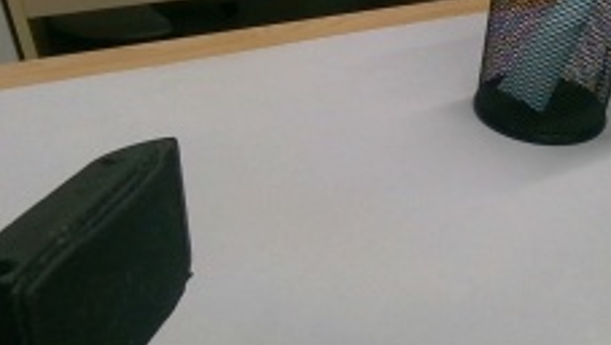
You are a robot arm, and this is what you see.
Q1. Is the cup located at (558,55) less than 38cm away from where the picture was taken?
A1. yep

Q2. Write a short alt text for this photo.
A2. Mesh holder on a pale tabletop

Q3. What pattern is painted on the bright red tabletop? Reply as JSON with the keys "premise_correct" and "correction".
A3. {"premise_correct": false, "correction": "The tabletop is plain pale grey or white, not bright red, and no painted pattern is visible."}

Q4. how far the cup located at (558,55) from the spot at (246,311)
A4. 20.2cm

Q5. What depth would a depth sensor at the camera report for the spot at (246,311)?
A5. 23.4cm

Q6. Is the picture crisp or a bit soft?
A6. A bit soft and grainy

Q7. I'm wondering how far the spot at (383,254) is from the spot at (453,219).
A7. 4.1cm

